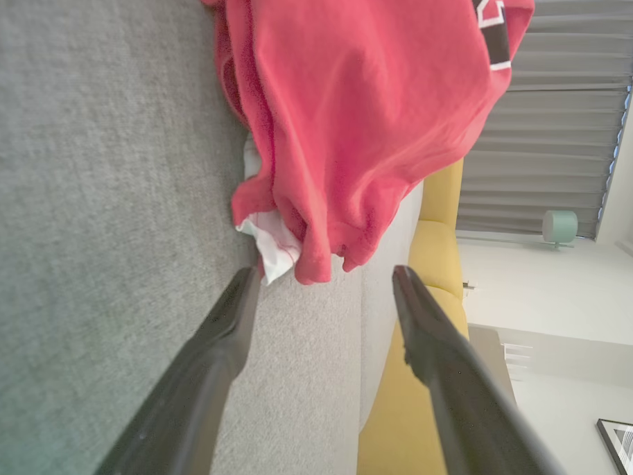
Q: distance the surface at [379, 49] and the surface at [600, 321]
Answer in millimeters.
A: 2481 millimeters
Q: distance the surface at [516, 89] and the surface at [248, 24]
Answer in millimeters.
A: 3682 millimeters
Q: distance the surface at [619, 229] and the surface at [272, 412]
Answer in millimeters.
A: 4106 millimeters
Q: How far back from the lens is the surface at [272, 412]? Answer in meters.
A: 0.189 meters
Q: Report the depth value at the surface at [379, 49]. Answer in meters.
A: 0.109 meters
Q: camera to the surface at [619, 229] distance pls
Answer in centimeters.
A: 308.2 centimeters
